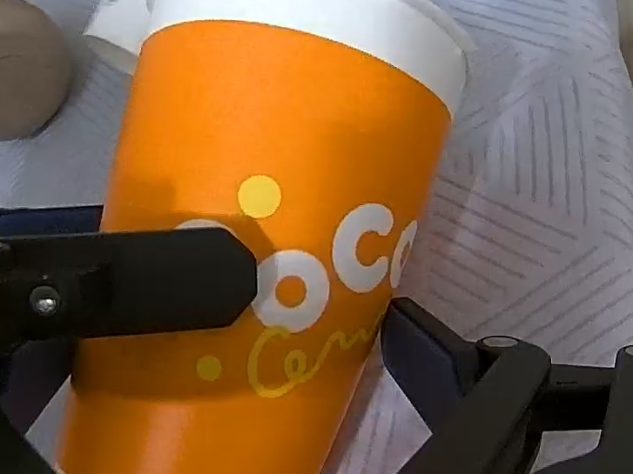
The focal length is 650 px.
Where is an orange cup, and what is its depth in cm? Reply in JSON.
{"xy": [299, 90], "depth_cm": 12.3}
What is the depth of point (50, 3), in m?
0.424
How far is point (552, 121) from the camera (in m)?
0.180
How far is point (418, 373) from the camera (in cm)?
11.0
